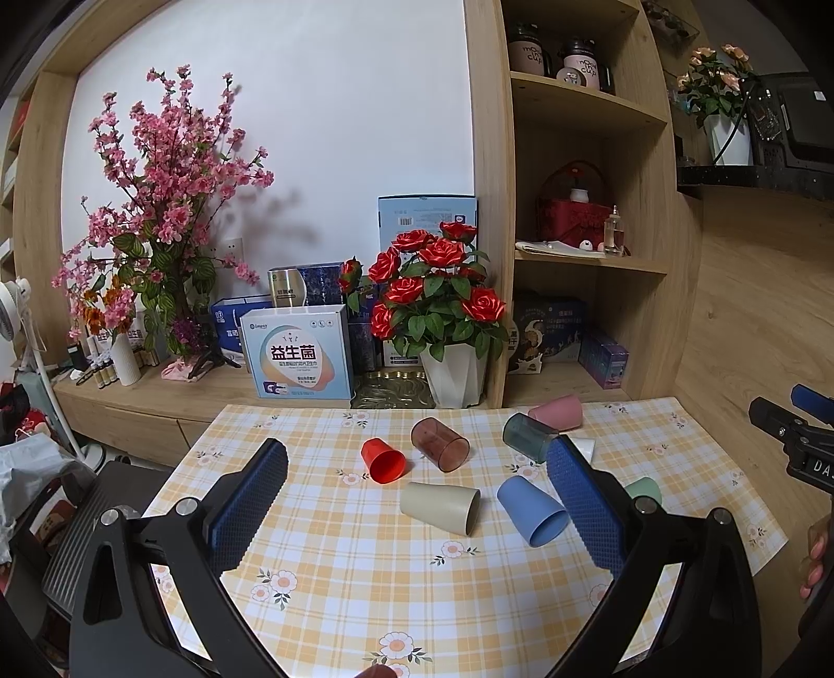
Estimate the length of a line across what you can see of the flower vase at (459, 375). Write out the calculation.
Real size ~ 13.3 cm
Opposite edges: (428, 381), (484, 371)
Size in pixels = sqrt((484 - 428)**2 + (381 - 371)**2) = 57 px
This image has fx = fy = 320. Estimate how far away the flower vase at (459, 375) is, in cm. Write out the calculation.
Depth = focal length * real size / size in pixels = 320 * 13.3 / 57 = 74.7 cm
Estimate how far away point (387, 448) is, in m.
0.519
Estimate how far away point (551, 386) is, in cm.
85.2
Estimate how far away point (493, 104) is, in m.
0.529
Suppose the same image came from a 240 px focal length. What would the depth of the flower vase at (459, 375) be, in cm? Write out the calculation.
Depth = focal length * real size / size in pixels = 240 * 13.3 / 57 = 56.0 cm
